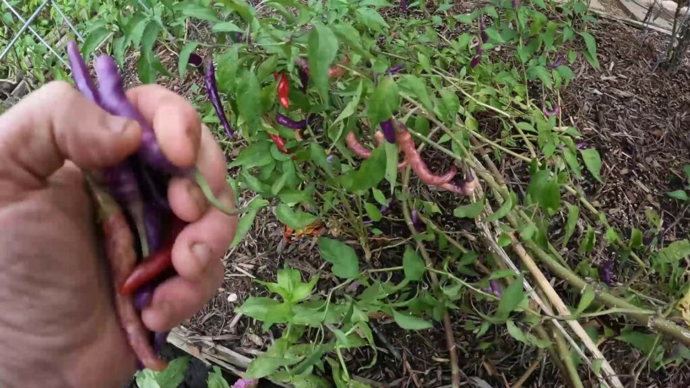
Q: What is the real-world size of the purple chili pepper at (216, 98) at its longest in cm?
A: 9.3 cm
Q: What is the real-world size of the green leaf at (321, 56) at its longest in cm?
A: 6.4 cm
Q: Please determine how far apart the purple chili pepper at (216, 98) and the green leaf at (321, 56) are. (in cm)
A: 25.5 cm
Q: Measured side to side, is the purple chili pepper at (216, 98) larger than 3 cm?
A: no
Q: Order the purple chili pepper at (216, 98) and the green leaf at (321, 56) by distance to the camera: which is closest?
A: the green leaf
